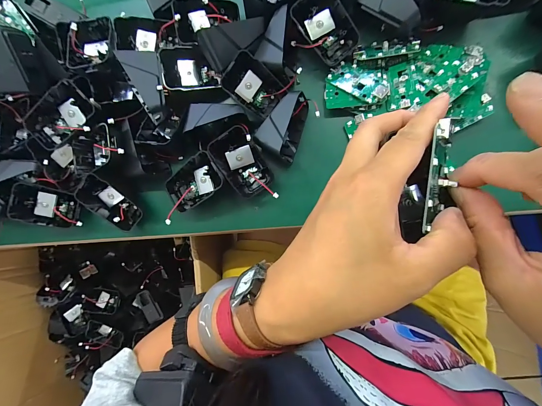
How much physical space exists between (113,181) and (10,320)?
46.8cm

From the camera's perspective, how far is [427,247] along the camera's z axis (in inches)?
5.09

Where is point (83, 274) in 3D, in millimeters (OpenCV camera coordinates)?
(-372, 142, 535)

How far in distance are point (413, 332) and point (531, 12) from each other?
13.24 inches

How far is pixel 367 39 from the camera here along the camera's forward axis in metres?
0.289

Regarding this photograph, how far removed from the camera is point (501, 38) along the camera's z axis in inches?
10.92

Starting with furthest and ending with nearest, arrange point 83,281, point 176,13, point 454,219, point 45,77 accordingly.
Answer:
point 83,281 > point 45,77 > point 176,13 > point 454,219

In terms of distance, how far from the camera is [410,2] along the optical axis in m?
0.246

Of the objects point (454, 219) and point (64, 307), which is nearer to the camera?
point (454, 219)

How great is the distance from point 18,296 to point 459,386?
0.716 metres

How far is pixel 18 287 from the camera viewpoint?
1.744 feet

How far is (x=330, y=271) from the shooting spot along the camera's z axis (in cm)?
13.3

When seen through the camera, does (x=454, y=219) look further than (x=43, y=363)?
No

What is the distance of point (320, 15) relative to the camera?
0.915 ft

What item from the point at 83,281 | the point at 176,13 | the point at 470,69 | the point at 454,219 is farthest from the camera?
the point at 83,281

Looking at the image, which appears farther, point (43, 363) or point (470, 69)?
point (43, 363)

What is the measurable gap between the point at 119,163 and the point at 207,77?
5.42 inches

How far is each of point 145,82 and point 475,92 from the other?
0.315m

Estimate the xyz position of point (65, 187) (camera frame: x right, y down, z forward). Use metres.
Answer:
(-0.245, -0.019, 0.322)

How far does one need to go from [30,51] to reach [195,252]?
12.03 inches

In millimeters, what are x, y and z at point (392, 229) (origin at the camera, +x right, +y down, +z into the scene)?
(58, 13, 129)

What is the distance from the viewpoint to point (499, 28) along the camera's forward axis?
0.278 metres

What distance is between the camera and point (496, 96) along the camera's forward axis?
0.274m
